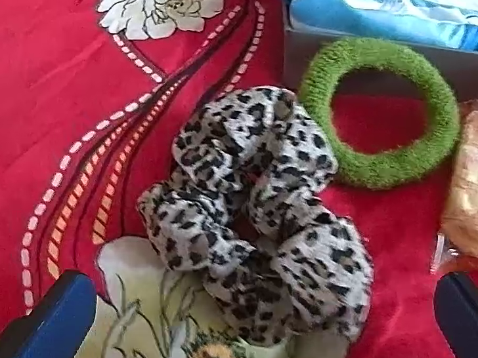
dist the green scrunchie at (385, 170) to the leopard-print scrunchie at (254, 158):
6 cm
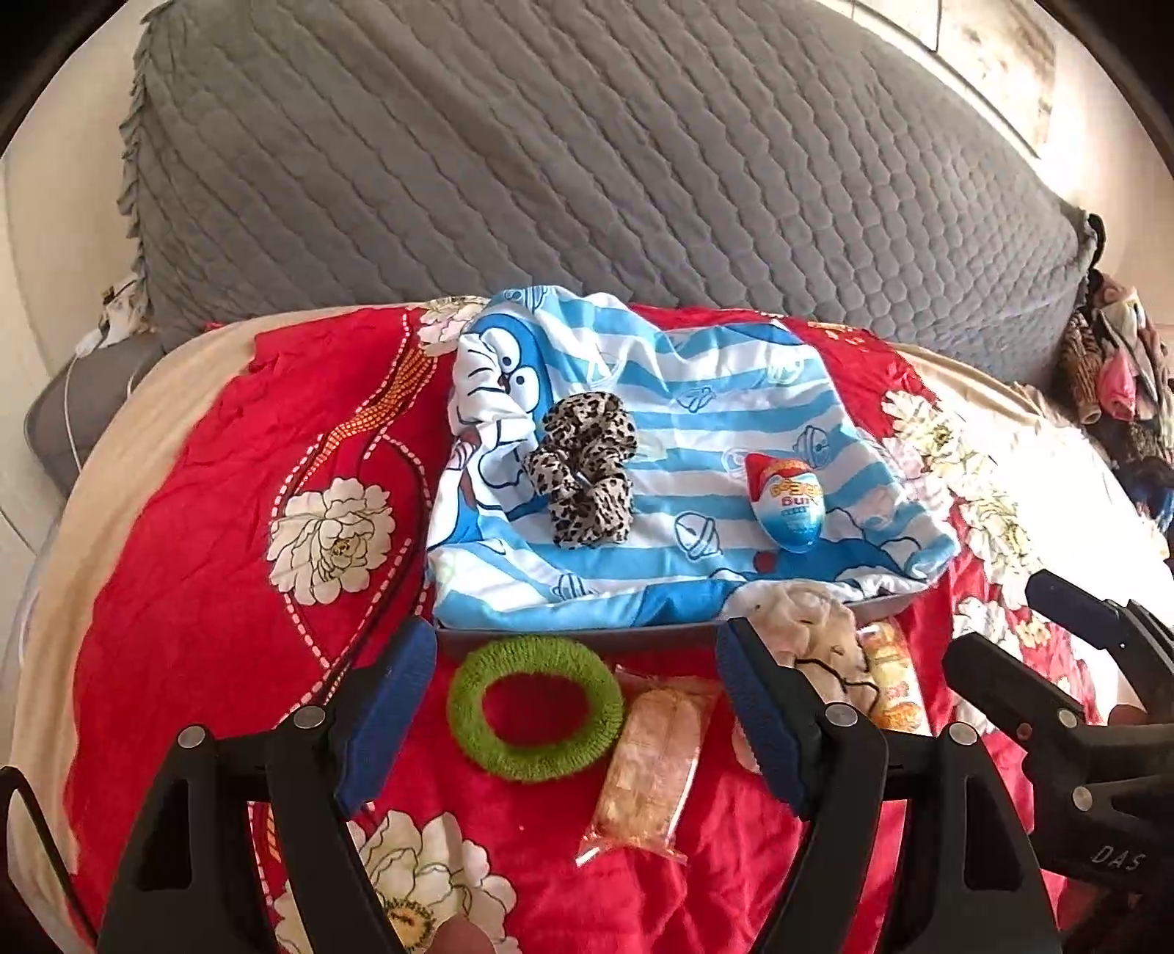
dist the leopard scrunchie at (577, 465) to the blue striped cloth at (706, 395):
14 cm
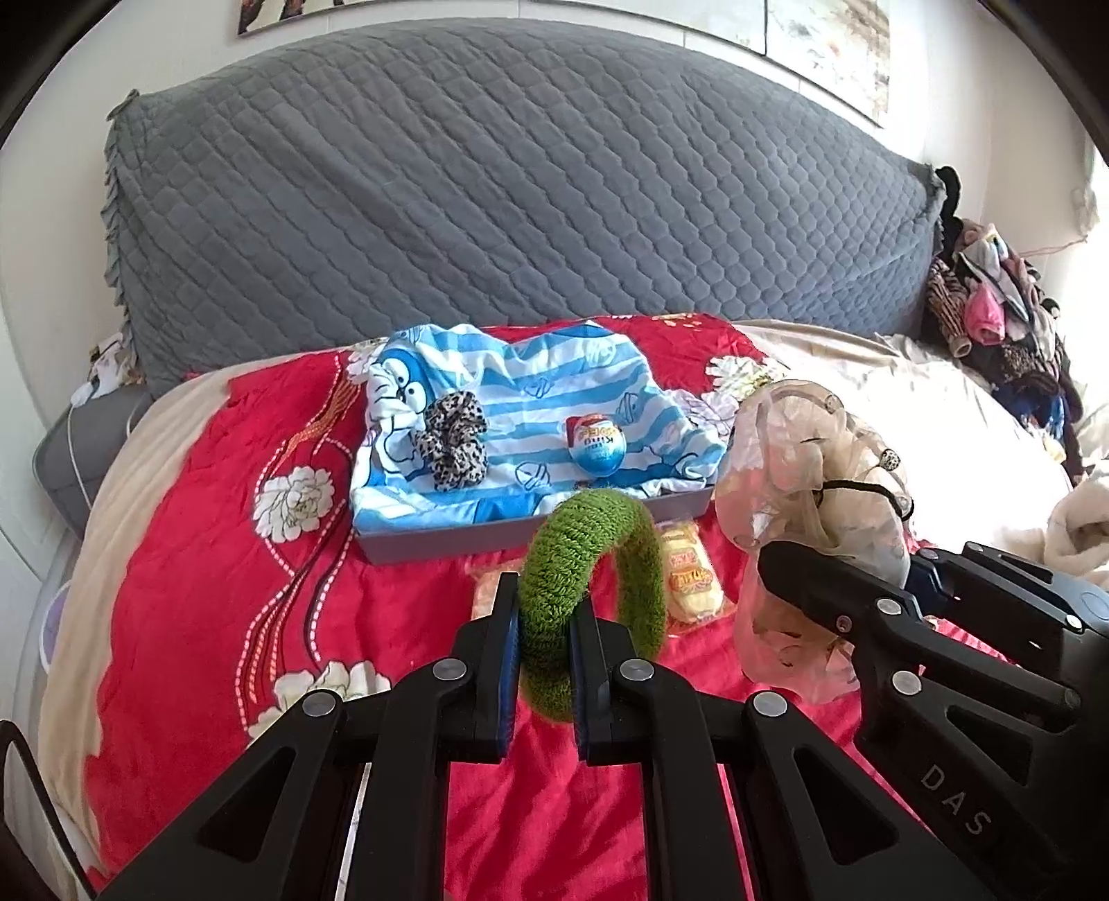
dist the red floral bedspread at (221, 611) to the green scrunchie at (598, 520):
34 cm
